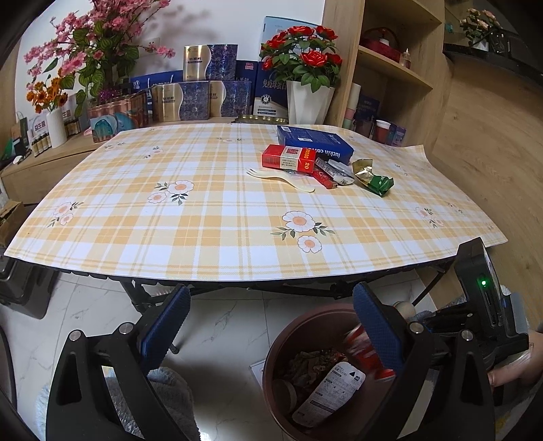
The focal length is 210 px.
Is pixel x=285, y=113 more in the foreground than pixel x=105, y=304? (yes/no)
No.

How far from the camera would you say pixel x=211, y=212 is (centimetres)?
It's about 24.3 cm away.

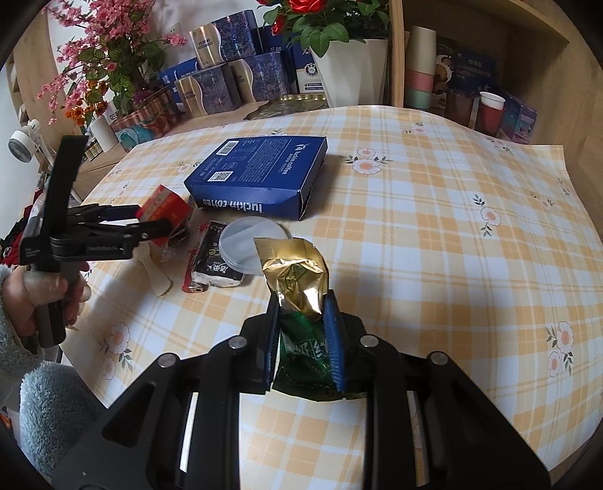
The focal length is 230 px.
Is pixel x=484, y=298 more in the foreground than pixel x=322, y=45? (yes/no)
Yes.

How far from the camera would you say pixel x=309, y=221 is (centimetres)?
It's about 24.0 cm away.

